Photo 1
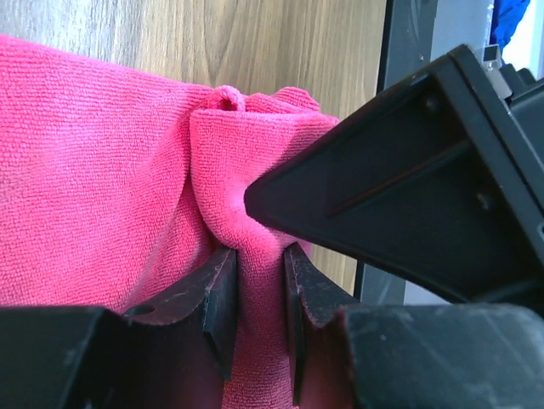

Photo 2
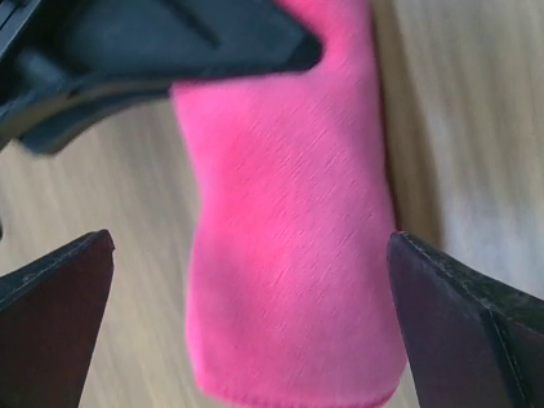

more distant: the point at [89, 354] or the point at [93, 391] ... the point at [93, 391]
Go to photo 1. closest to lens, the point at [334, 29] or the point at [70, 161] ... the point at [70, 161]
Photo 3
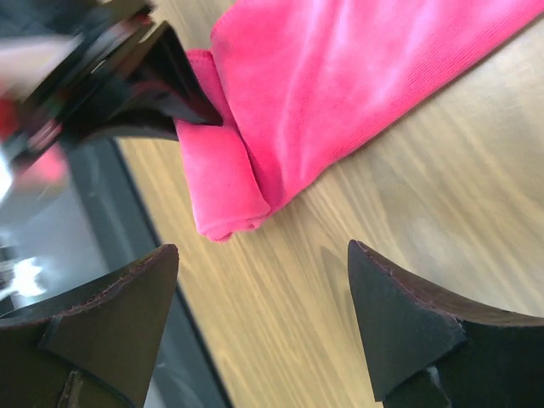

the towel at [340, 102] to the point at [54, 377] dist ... 20 centimeters
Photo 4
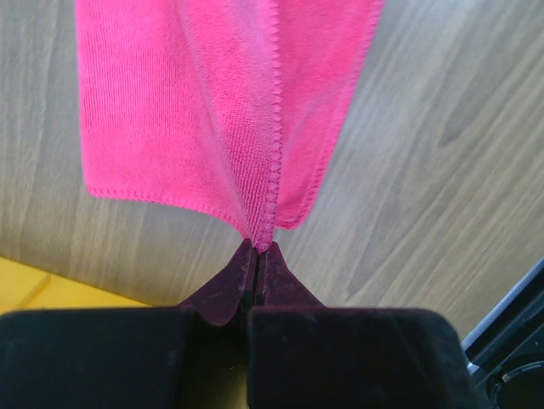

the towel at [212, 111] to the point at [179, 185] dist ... 5 centimeters
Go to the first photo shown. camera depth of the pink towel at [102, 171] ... 11 centimeters
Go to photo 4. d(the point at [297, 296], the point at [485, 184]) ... 17 centimeters
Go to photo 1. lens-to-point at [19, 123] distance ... 9 centimeters
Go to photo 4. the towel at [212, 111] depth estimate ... 17 centimeters
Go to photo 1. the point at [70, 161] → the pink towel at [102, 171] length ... 1 centimeter
